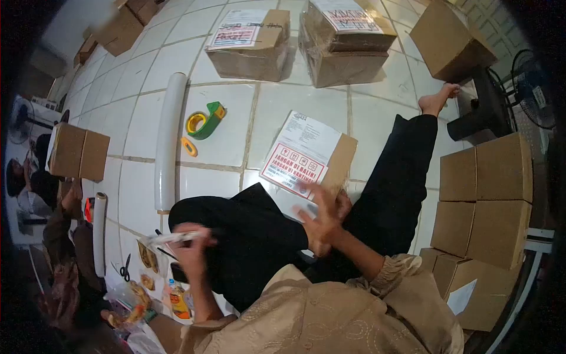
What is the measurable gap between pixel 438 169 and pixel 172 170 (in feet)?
3.226

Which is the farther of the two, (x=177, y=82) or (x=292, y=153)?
(x=177, y=82)

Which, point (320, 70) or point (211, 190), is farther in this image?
point (211, 190)

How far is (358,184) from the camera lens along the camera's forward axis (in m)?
0.524

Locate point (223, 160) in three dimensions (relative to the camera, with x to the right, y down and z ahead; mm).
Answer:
(-202, -51, 581)

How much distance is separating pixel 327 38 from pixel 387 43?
19.0cm

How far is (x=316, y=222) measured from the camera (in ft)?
1.051

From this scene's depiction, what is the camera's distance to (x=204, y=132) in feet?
1.776

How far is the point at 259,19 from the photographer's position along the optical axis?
16.43 inches

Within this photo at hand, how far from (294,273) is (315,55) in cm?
56.2

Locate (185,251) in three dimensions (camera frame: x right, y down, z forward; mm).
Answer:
(-170, 132, 263)

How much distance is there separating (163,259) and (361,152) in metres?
0.791

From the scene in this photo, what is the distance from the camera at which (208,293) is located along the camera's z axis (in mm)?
294

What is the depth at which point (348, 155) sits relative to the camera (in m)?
0.454

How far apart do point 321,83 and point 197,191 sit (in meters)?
0.557

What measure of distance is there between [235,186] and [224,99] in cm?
30.5

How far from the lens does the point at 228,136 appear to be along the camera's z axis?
0.576 m

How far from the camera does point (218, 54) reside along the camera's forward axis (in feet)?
1.449

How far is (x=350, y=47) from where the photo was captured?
373 millimetres

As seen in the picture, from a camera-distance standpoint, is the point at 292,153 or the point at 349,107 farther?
the point at 349,107

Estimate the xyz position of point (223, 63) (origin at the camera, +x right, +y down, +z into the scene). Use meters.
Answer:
(-0.196, -0.363, 0.480)
